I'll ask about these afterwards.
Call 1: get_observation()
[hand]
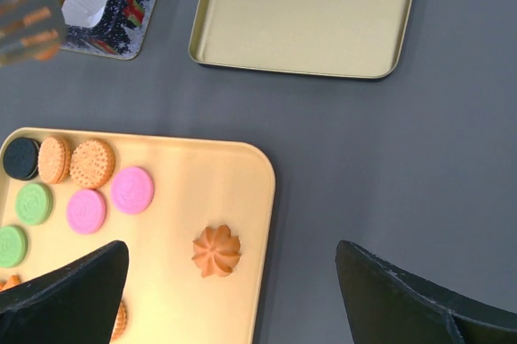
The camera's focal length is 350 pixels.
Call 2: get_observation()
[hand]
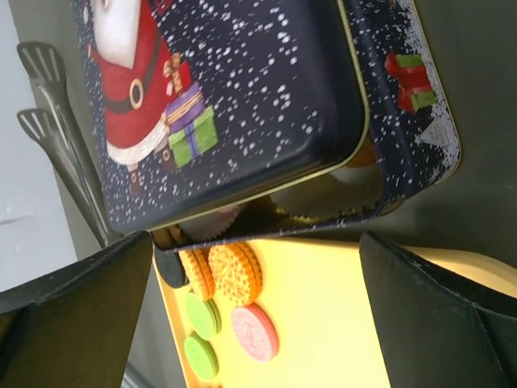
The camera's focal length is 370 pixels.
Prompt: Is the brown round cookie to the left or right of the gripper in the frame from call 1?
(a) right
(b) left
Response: b

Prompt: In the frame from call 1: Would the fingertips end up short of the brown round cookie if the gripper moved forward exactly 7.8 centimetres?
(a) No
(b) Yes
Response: b

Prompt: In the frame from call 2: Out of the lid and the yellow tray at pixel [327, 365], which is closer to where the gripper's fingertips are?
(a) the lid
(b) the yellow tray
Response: a

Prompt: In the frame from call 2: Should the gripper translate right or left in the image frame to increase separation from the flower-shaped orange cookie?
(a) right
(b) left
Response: a

